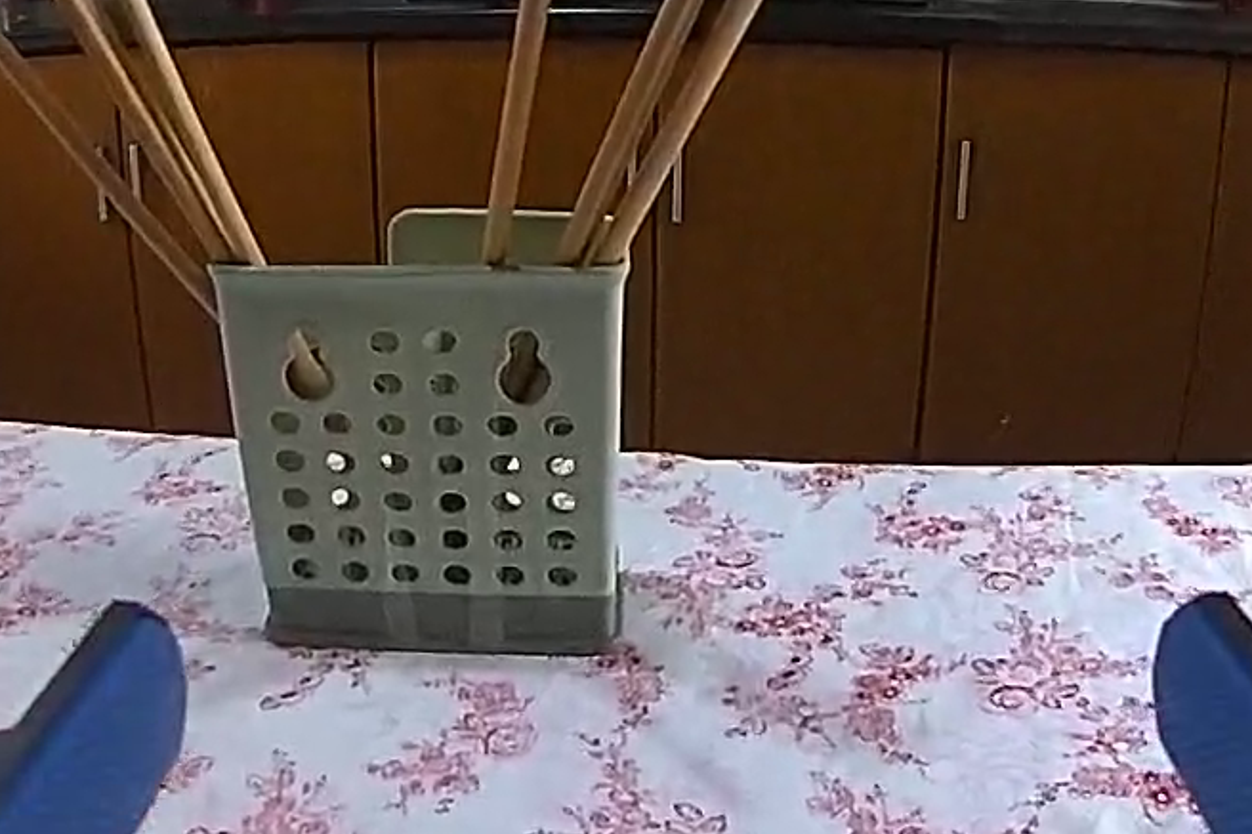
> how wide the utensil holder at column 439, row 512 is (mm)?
roughly 123 millimeters
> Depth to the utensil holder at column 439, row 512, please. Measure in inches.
About 14.5 inches from the camera.
